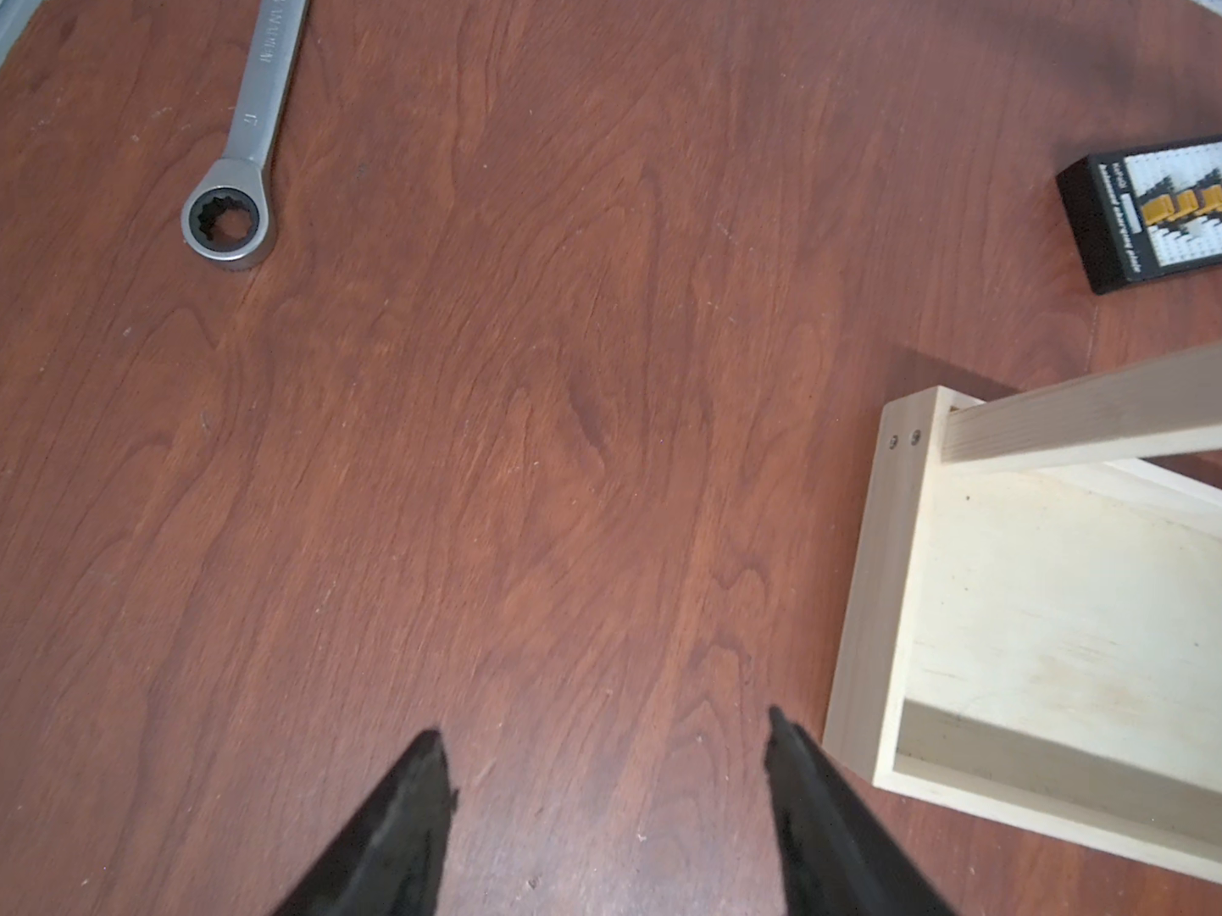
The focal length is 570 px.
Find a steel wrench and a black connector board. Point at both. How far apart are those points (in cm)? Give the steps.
Steel wrench: pixel (224, 214), depth: about 24.4 cm
Black connector board: pixel (1173, 208), depth: about 29.9 cm
Offset across the image: about 46.1 cm
Depth offset = 29.9 - 24.4 = 5.5 cm
Total distance = sqrt(offset across the image^2 + depth offset^2) = sqrt(46.1^2 + 5.5^2) = 46.4 cm
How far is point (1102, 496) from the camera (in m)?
0.29
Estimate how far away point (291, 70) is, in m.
0.25
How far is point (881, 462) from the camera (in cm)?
26.8
